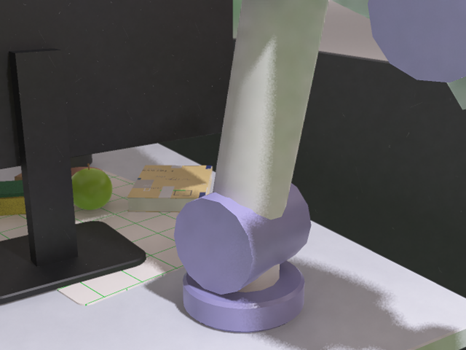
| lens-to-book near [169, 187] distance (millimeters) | 1068 |
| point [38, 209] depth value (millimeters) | 792 |
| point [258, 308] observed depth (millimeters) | 671 |
